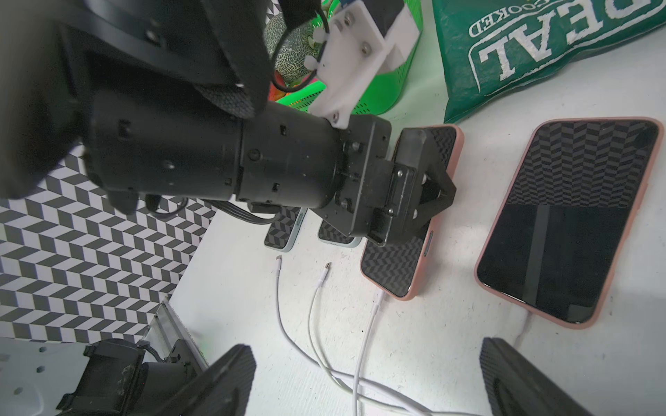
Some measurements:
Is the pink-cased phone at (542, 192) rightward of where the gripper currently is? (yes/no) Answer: yes
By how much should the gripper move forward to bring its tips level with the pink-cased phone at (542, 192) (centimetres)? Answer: about 10.4 centimetres
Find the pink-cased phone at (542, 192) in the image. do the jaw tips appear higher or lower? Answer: lower
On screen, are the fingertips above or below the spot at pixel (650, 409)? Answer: above
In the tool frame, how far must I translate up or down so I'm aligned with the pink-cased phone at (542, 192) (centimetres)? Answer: 2.3 centimetres up
